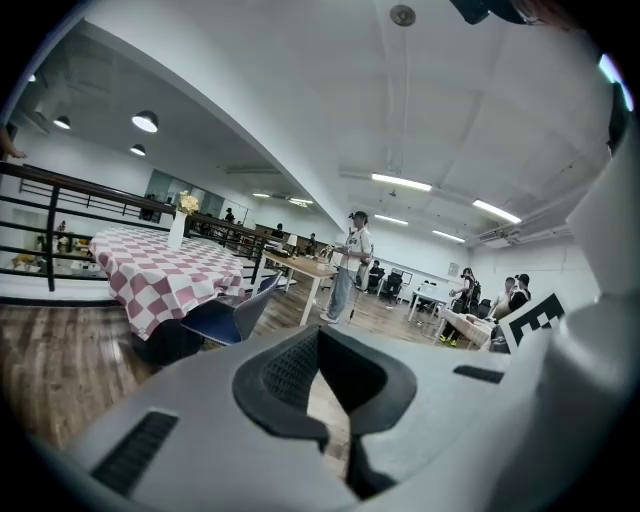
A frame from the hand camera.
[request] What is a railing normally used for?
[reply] A railing is normally used to keep people from falling over an edge.
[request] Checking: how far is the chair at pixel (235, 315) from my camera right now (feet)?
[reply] 2.0
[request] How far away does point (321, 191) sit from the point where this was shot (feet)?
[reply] 12.5
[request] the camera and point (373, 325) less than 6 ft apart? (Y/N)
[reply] N.
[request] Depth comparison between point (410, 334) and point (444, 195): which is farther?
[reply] point (444, 195)
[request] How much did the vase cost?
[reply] The photo can't show what the vase cost.
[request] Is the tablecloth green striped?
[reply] No, the tablecloth has a pink and white checkered pattern.
